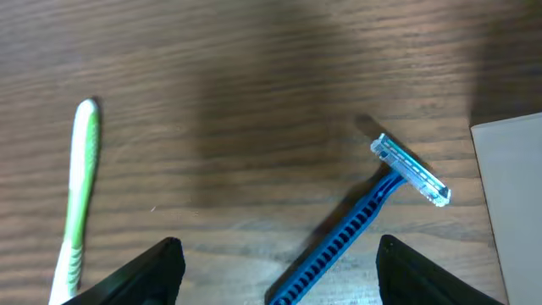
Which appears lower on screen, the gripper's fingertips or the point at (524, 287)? The point at (524, 287) is lower in the frame.
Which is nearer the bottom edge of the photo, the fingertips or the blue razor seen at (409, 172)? The fingertips are nearer the bottom of the photo than the blue razor seen at (409, 172).
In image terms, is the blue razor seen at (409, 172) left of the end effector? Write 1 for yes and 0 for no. 0
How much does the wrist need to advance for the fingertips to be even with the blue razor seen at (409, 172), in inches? 1.7 in along the approach axis.
